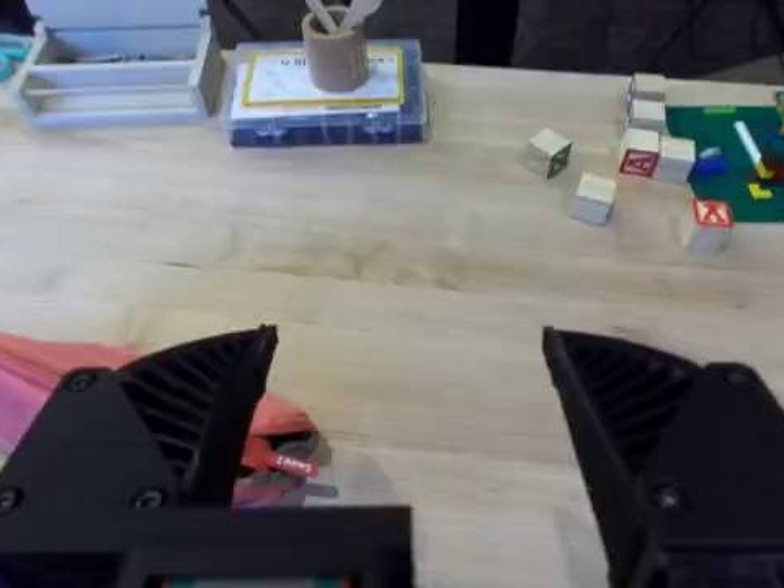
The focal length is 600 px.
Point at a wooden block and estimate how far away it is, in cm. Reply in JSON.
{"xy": [547, 149], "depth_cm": 54.7}
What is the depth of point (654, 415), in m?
0.13
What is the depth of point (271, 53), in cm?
63.1
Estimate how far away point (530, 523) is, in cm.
38.3
